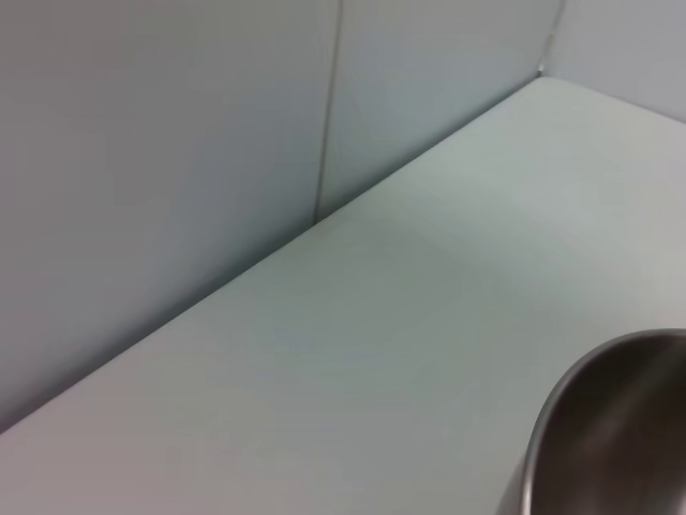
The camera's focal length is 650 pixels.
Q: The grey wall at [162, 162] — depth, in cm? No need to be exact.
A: 33 cm
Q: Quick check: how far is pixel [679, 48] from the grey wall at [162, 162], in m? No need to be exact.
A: 0.55 m
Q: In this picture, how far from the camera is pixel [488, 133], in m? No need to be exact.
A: 0.62 m
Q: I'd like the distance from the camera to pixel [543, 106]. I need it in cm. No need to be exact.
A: 67 cm
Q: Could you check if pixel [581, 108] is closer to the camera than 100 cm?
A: yep
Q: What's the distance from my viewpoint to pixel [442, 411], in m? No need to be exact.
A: 0.37 m
